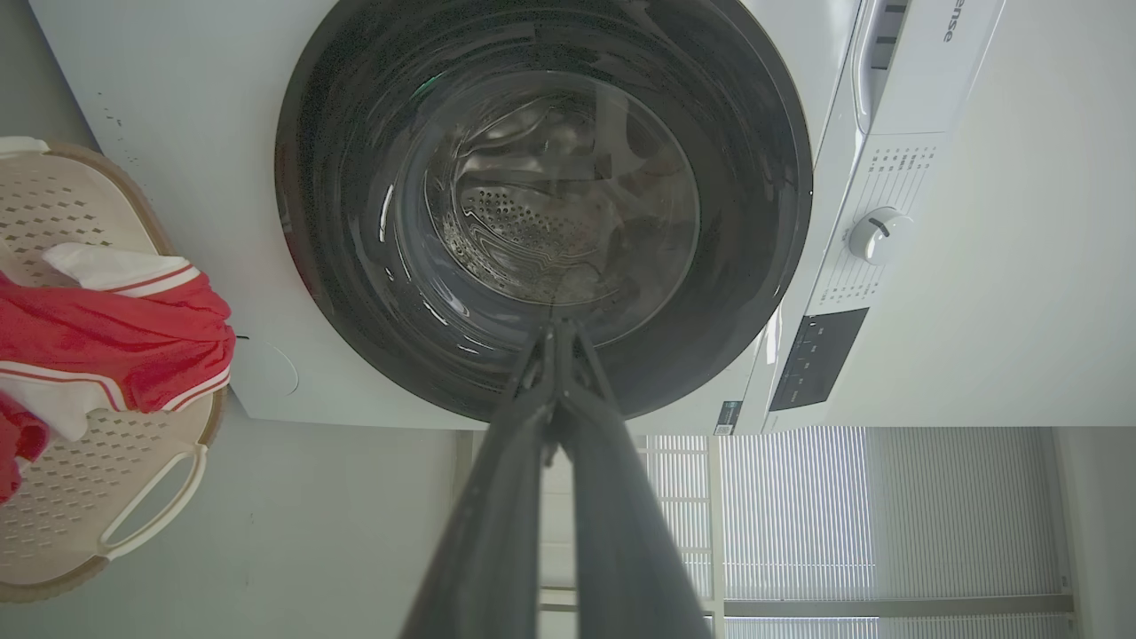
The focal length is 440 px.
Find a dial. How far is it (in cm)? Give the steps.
Position in the image: (881, 232)
Endpoints: (861, 258), (899, 212)
Apparent size = √((899 − 861)² + (258 − 212)²) = 60 px
Physical size ≈ 5.6 cm
Depth = focal length × physical size / apparent size = 440 × 5.6 / 60 = 41.1 cm
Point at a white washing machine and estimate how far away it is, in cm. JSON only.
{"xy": [436, 171], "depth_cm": 46.1}
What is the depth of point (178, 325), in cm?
38.5
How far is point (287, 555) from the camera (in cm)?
76.5
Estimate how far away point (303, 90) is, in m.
0.354
